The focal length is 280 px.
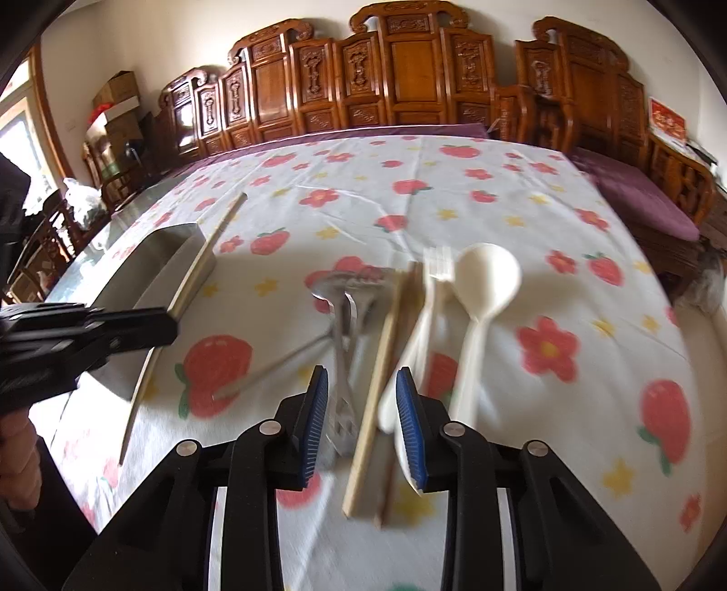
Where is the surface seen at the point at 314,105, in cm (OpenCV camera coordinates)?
(-22.2, -94.6, 105.4)

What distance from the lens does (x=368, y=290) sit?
0.726 feet

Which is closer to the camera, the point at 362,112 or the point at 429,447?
the point at 429,447

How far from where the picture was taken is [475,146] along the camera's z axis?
46.0 cm

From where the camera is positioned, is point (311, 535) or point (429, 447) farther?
point (311, 535)

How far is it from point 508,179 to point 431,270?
25.9 cm

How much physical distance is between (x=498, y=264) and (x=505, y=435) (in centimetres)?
13.0

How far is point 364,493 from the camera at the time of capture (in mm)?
133

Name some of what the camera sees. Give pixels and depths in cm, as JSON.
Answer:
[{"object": "metal forks", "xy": [338, 356], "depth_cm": 19.7}]

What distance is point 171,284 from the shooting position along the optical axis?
0.233 m

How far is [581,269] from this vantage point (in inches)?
8.45

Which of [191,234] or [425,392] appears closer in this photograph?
[425,392]

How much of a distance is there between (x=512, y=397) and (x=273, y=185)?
45.9 centimetres

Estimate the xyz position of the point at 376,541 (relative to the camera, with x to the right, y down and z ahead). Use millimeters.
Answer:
(8, 127, 112)

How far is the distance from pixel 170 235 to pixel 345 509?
0.364m

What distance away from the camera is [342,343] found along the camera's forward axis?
0.669 ft

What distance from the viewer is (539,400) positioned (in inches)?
5.87

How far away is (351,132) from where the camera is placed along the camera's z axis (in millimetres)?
1003
